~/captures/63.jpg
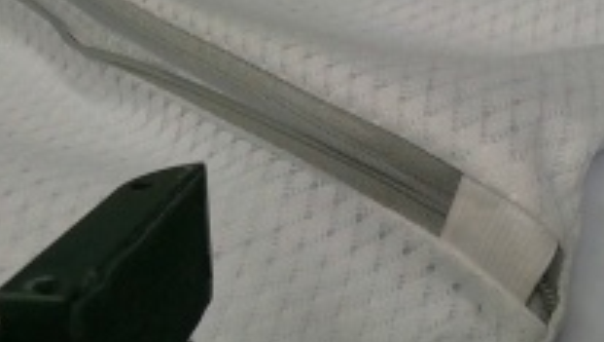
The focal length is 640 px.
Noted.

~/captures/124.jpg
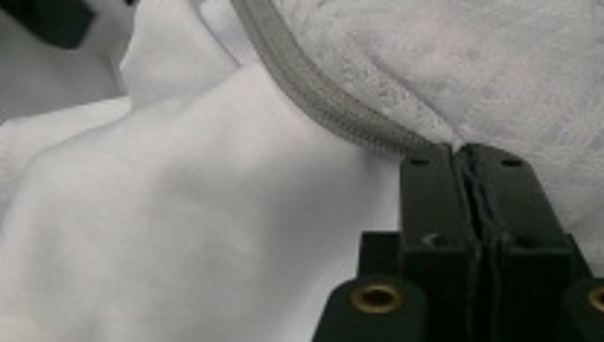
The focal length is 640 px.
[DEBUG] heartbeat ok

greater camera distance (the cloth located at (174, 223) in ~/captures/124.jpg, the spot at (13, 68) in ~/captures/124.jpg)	The spot at (13, 68) in ~/captures/124.jpg.
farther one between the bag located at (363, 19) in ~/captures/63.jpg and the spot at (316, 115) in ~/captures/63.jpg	The bag located at (363, 19) in ~/captures/63.jpg.
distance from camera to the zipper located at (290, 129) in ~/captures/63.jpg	6.2 inches.
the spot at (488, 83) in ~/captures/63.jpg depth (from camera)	5.5 inches.
